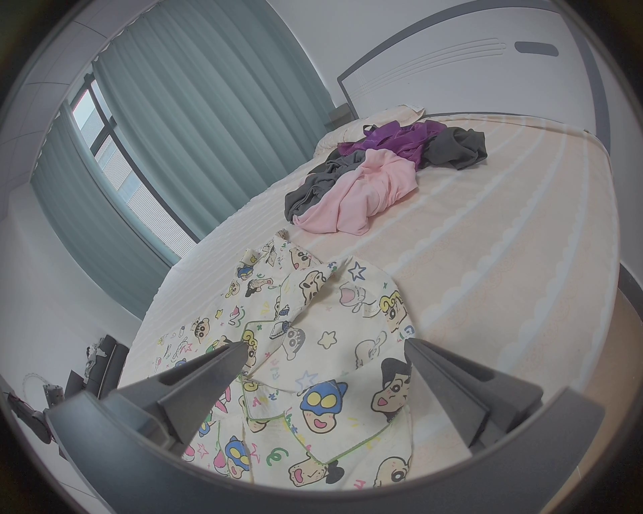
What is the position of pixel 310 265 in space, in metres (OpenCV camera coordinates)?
(-0.016, 0.012, 0.266)

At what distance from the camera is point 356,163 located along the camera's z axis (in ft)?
1.10

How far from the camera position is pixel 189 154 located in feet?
3.56

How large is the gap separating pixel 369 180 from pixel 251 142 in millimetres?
1389

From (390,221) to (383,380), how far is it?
23.3 cm

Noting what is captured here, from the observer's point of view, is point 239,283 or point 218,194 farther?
point 218,194

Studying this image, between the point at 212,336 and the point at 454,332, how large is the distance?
0.37 metres

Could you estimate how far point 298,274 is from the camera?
25.1 centimetres

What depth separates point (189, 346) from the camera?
28.9 cm

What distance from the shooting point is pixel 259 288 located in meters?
0.31

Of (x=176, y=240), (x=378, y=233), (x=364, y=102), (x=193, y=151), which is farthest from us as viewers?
(x=176, y=240)

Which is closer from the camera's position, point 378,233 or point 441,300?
point 441,300

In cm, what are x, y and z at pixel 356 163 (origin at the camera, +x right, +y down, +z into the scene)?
(7.5, -19.9, 33.7)

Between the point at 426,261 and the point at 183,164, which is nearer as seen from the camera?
the point at 426,261

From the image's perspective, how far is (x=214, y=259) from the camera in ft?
2.03

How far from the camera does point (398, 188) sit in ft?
0.92

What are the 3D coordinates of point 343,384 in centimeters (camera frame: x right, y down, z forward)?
(1.8, 9.8, 11.5)

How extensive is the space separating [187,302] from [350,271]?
0.56 metres

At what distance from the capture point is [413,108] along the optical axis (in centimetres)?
62.3

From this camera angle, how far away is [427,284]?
0.17m

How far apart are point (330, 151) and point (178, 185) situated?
131.2 centimetres

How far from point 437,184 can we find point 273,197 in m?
0.71

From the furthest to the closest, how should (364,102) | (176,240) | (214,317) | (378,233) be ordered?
(176,240), (364,102), (214,317), (378,233)
